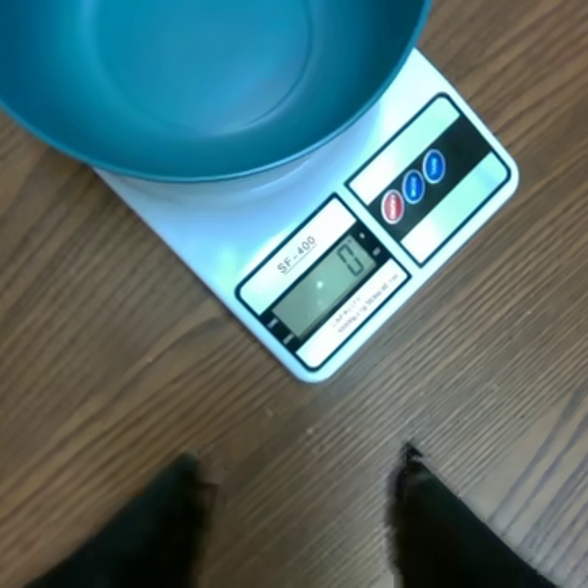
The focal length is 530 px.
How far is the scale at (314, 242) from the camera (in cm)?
25.3
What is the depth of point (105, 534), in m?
0.064
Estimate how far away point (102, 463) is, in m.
0.259
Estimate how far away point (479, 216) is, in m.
0.261
